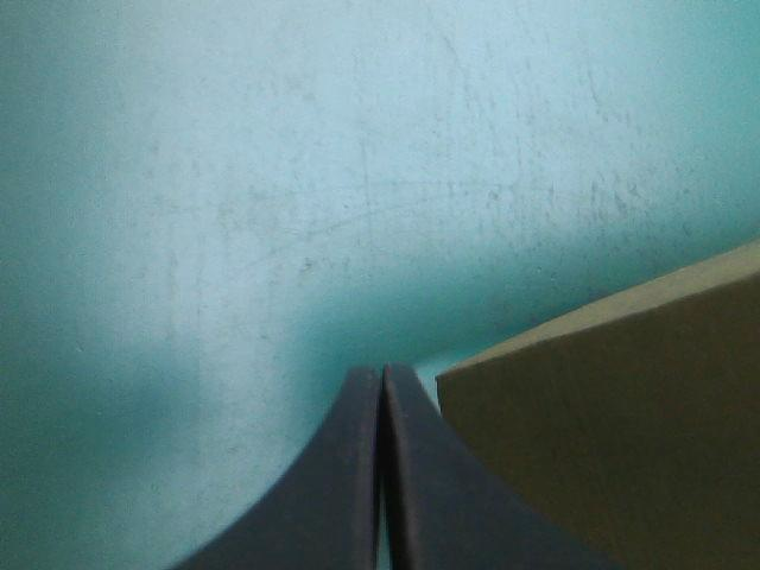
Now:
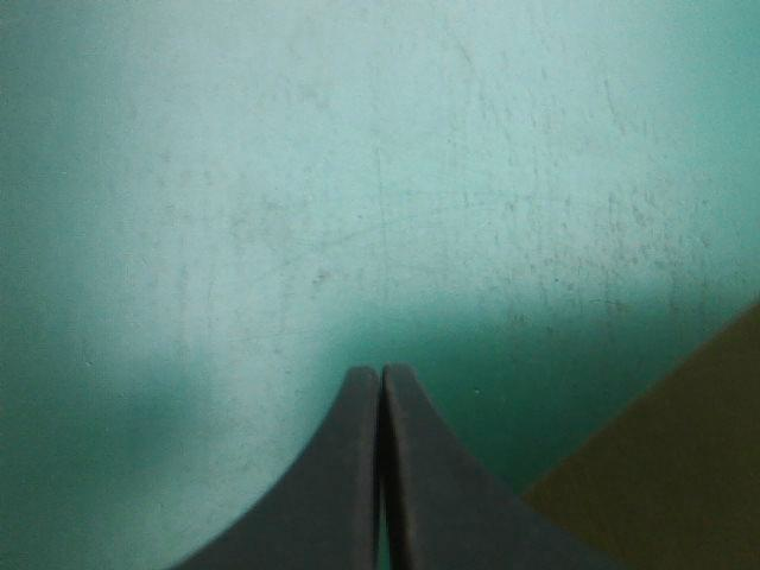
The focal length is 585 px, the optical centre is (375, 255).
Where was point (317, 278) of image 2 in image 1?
[304, 266]
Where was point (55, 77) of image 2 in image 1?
[44, 71]
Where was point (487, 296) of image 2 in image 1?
[471, 283]
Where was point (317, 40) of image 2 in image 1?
[303, 33]
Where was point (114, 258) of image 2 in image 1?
[104, 247]
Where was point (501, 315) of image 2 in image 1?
[484, 302]
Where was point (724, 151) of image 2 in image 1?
[707, 140]
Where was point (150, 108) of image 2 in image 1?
[138, 101]
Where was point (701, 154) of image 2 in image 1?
[683, 144]
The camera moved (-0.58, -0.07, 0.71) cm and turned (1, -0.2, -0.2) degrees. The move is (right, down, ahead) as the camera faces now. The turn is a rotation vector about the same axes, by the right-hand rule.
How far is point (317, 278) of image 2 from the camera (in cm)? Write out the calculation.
Match in image 1: (304, 266)
Lens distortion: small
Corrected for the turn = (304, 266) rotated by (-1, 0.2, 0.2) degrees = (306, 276)
Disparity in x = 306 - 317 = -11 px
Pixels from centre = 306 - 375 = -69 px
Depth = (focal length * move right - pixels from centre * move ahead) / disparity = (585 * (-0.58) - (-69) * 0.71) / (-11) = (-339.3 - (-48.99)) / (-11) = -290.31 / (-11) = 26.4 cm
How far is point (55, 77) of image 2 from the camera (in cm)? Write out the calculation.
Match in image 1: (44, 71)
Lens distortion: small
Corrected for the turn = (44, 71) rotated by (-1, 0.2, 0.2) degrees = (49, 81)
Disparity in x = 49 - 55 = -6 px, too small to triangulate
Estimated depth ~ 23.0 cm
